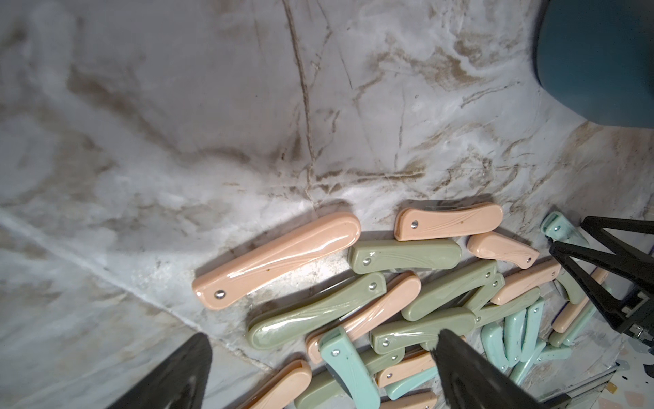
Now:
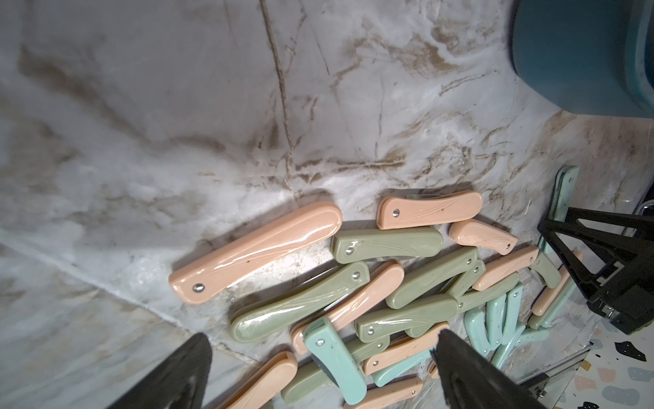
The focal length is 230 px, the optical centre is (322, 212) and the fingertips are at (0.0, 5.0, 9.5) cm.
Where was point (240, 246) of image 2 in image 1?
[261, 254]
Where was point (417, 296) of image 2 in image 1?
[434, 309]
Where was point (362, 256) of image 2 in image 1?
[379, 267]
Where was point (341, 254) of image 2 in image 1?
[359, 265]
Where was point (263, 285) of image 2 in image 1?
[280, 293]
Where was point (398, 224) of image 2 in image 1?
[416, 236]
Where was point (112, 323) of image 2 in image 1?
[137, 326]
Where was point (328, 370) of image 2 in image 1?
[342, 380]
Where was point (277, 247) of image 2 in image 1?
[296, 256]
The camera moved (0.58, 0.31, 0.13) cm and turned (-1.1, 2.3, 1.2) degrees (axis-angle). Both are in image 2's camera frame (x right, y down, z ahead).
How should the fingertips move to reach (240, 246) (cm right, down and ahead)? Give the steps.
Match in image 1: (261, 254)
Lens distortion: small
Corrected for the turn = (261, 254) rotated by (1.1, -2.3, -1.2) degrees = (252, 251)
Parallax in x = 252 - 240 = 12 px
Pixels from centre = 252 - 322 = -70 px
Depth = (focal length · move right - pixels from centre · move ahead) / parallax = (230 · 0.58 - (-70) · 0.13) / 12 = (133.4 - (-9.1)) / 12 = 142.5 / 12 = 11.9 cm
Right of the camera = (x - centre x) · depth / focal length = (240 - 322) · 11.9 / 230 = -4.2 cm
Down from the camera = (y - centre y) · depth / focal length = (246 - 212) · 11.9 / 230 = 1.8 cm
From the fingertips = (right, down, depth) - fingertips = (-4.2, 1.8, 11.9) - (0.0, 5.0, 9.5) = (-4.2, -3.2, 2.4) cm
Would the fingertips close on that exact spot? no
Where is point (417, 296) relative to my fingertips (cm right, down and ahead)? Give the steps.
Match in image 1: (434, 309)
Lens distortion: small
Corrected for the turn = (434, 309) rotated by (1.1, -2.3, -1.2) degrees = (424, 300)
Parallax in x = 424 - 417 = 7 px, too small to triangulate
Depth ≈ 19.7 cm
Right of the camera ≈ 8.1 cm
Down from the camera ≈ 6.8 cm
From the fingertips = (right, down, depth) - fingertips = (8.1, 6.8, 19.7) - (0.0, 5.0, 9.5) = (8.1, 1.8, 10.2) cm
Would the fingertips close on that exact spot? no
